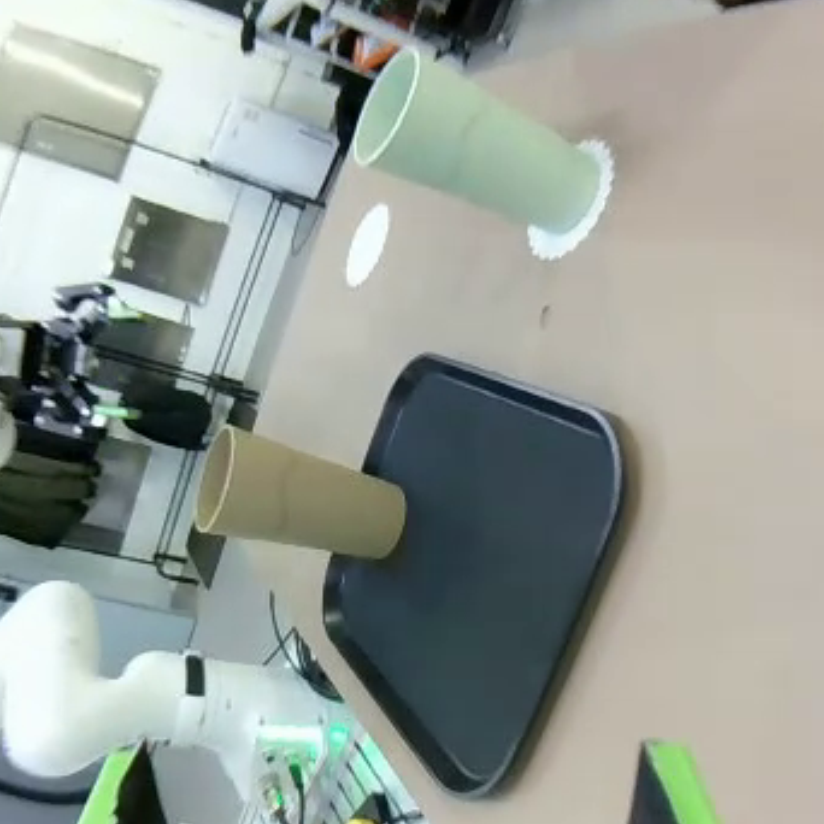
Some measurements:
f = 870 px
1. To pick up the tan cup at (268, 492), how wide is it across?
My estimate is 2.7 inches.
